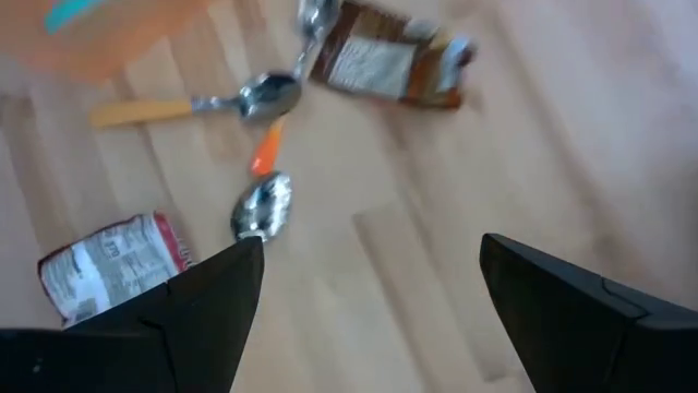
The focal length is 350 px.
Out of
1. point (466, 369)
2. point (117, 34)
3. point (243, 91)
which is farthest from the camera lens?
point (117, 34)

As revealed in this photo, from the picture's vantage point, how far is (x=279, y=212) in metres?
0.28

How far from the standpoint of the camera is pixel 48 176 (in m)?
0.31

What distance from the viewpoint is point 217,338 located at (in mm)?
76

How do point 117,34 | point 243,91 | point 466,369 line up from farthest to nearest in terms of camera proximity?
point 117,34 > point 243,91 > point 466,369

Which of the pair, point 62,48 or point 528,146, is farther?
point 62,48

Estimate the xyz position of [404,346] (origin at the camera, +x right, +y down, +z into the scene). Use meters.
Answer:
(0.044, 0.117, 0.271)

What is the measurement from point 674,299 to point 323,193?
0.27m

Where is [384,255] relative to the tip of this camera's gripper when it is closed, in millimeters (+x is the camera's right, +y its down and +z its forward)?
(19, 30, 169)

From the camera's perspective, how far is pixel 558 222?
0.27m

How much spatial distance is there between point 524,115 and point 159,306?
287 mm

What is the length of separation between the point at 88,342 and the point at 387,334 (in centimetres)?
25.5

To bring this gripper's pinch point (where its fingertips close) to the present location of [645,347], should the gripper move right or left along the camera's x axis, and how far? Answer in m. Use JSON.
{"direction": "right", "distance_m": 0.037}

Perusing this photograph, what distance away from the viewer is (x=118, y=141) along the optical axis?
1.004 feet

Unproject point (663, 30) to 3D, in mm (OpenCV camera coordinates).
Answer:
(246, -127, 274)

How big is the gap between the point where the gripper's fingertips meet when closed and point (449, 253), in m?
0.18

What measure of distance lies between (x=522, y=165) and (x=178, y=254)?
275 mm

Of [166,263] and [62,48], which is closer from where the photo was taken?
[166,263]

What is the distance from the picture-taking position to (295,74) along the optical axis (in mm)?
296

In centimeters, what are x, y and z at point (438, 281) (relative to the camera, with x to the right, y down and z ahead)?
(7.1, 6.7, 27.3)

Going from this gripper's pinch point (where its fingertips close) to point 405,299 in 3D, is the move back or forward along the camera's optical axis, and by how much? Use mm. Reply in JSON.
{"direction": "forward", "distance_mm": 165}

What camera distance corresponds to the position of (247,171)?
0.29 meters

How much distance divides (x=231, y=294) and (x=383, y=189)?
0.21 metres

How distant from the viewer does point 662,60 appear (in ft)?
0.89

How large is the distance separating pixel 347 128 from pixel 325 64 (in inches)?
2.20

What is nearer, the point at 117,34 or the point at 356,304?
the point at 356,304

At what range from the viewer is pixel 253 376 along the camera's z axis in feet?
0.92
